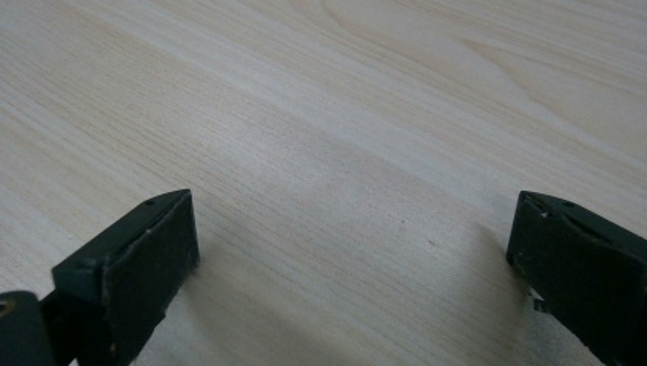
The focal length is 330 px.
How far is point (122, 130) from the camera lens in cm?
11.9

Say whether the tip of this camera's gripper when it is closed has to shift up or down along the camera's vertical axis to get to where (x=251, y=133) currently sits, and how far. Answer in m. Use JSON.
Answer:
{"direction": "up", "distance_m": 0.024}

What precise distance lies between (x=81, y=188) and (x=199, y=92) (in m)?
0.052

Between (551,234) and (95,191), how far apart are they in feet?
0.431

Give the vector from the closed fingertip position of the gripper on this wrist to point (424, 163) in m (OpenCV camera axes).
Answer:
(0.026, -0.013, 0.002)

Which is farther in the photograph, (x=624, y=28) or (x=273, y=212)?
(x=624, y=28)

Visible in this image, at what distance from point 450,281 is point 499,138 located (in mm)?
57

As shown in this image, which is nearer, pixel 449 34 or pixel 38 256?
pixel 38 256

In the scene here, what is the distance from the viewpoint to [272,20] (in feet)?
0.477

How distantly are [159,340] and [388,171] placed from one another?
3.34 inches

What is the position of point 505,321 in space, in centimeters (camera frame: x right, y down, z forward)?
(5.1, 3.9, 9.3)

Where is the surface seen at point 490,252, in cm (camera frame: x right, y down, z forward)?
(5.1, 2.1, 10.1)

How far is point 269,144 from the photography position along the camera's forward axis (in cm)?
11.7

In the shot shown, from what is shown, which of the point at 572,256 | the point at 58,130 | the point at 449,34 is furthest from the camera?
the point at 449,34

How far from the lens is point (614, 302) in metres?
0.060

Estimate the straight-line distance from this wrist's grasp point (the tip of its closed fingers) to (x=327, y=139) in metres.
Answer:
0.024

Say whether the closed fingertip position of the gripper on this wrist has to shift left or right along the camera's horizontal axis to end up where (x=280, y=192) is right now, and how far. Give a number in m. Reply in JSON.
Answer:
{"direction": "left", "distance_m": 0.023}

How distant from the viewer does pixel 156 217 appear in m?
0.068

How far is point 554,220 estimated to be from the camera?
2.85 inches

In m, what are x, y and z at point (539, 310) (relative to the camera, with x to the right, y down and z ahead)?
(0.061, 0.036, 0.093)

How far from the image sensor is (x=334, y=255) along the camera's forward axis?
0.329 ft

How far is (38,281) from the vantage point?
9.6 centimetres

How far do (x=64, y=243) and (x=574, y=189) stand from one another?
165 mm

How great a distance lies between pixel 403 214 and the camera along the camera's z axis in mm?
106

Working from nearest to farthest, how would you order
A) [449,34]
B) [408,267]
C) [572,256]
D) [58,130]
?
[572,256] → [408,267] → [58,130] → [449,34]

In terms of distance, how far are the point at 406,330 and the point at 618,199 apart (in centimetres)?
8.4

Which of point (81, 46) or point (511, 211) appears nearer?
point (511, 211)
